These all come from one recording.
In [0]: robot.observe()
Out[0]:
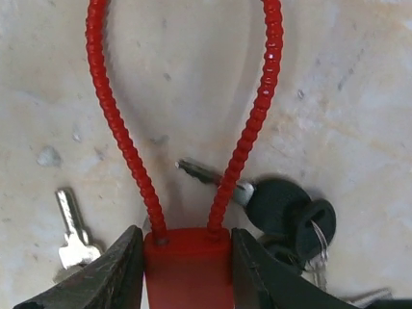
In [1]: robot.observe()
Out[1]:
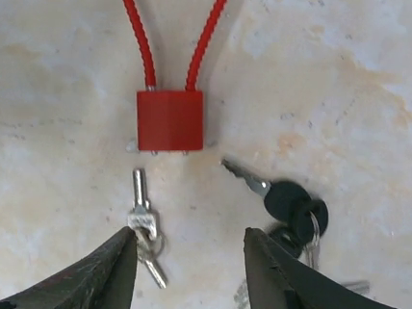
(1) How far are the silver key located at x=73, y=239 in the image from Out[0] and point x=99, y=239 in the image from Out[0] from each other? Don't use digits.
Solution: one centimetre
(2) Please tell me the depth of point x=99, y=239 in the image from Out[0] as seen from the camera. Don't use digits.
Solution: fifteen centimetres
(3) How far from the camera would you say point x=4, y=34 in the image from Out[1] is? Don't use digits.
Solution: twenty-one centimetres
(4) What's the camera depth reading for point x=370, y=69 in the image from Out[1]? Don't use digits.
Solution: twenty centimetres
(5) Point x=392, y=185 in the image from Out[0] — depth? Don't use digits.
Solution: fifteen centimetres
